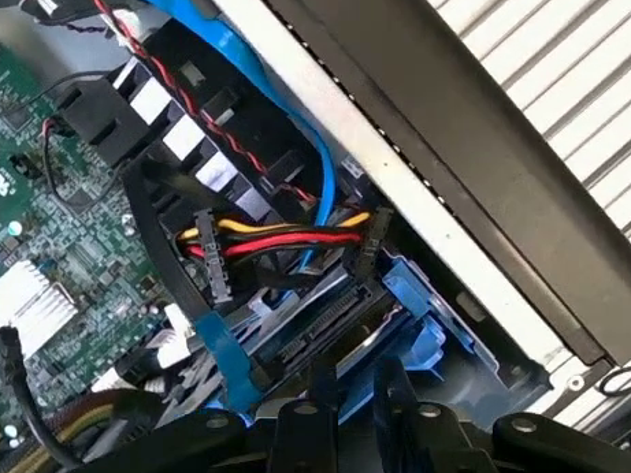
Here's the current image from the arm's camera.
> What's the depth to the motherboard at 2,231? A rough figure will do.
12 in.
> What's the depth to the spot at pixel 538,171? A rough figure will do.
6 in.
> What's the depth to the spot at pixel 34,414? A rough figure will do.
10 in.
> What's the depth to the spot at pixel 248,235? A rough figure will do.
6 in.
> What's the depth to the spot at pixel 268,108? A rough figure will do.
9 in.
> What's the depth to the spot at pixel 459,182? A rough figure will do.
6 in.
